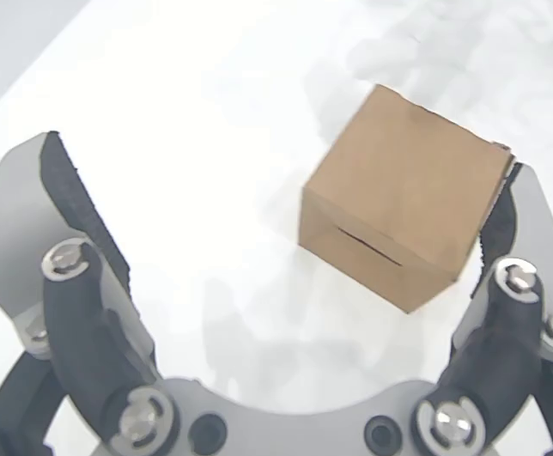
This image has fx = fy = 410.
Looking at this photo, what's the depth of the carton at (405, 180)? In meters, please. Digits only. 0.196
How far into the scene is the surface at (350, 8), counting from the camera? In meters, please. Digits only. 0.349
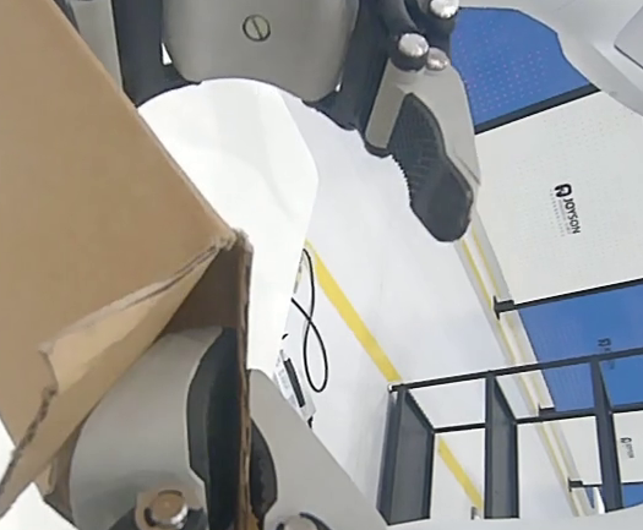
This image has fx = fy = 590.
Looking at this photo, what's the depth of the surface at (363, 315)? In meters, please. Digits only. 2.287
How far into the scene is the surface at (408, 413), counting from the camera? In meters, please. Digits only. 2.298
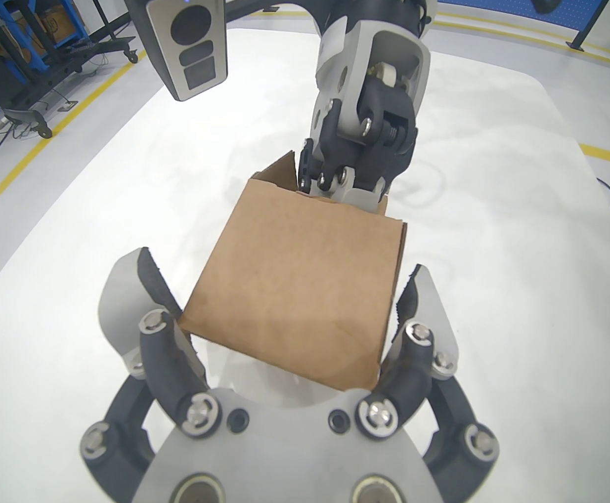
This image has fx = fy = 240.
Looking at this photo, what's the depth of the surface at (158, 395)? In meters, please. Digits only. 0.061
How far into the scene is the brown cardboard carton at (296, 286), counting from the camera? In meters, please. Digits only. 0.099
